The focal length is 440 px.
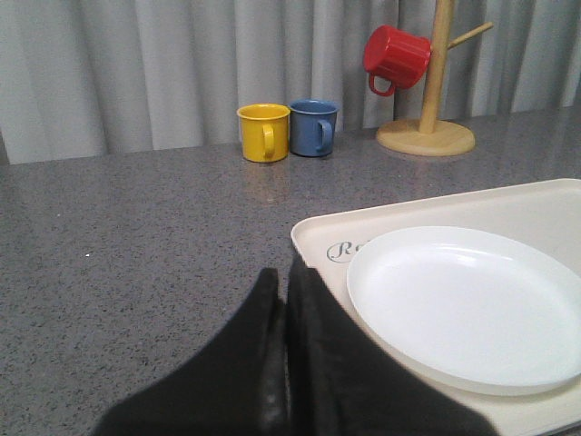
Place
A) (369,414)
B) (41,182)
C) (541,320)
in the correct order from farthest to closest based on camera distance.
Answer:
(41,182)
(541,320)
(369,414)

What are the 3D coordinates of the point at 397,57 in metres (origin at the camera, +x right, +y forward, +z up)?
(0.143, 0.606, 0.190)

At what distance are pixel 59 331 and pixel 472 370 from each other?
0.296m

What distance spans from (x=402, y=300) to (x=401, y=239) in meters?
0.072

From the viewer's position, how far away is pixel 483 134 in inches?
28.69

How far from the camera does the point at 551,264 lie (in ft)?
1.207

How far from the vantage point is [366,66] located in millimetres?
639

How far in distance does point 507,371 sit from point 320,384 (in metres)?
0.274

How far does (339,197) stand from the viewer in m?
0.535

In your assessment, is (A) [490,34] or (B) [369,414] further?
(A) [490,34]

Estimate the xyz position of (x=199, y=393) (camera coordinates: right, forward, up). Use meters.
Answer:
(-0.013, 0.063, -0.027)

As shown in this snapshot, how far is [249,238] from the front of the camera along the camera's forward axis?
451mm

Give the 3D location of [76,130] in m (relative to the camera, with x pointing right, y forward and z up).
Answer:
(-0.307, 0.642, 0.097)

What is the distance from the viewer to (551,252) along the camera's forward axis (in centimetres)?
41.9

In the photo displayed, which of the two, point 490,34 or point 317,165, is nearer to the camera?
point 317,165

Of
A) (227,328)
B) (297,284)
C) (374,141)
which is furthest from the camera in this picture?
(374,141)

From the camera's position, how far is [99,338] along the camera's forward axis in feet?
1.080

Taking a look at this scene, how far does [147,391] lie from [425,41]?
2.118 feet

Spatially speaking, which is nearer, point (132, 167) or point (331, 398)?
point (331, 398)

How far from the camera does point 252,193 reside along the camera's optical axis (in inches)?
21.56

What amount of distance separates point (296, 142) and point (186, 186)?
0.583 feet

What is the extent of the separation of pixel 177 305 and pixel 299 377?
0.954ft

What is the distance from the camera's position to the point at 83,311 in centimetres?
35.6
